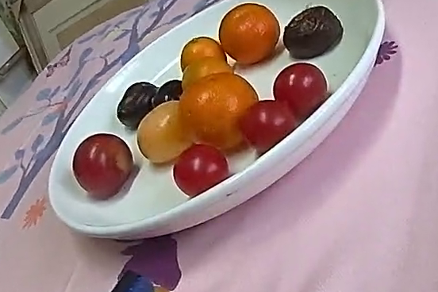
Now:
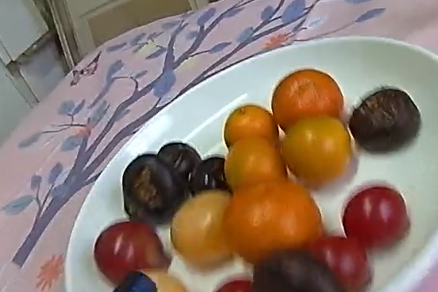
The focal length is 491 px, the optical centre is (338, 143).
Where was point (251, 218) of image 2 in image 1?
[200, 99]
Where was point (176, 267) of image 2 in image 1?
[144, 170]
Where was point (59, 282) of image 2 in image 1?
[44, 214]
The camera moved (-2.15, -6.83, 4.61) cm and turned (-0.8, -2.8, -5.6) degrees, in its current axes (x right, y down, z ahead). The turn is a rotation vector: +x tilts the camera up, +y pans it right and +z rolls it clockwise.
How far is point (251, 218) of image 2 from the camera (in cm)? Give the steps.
Same point in image 1: (200, 99)
Lens distortion: too large to triangulate
Depth by eye ≈ 21.9 cm
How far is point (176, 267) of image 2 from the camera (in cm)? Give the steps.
Same point in image 1: (144, 170)
Lens distortion: too large to triangulate
Depth by eye ≈ 26.4 cm
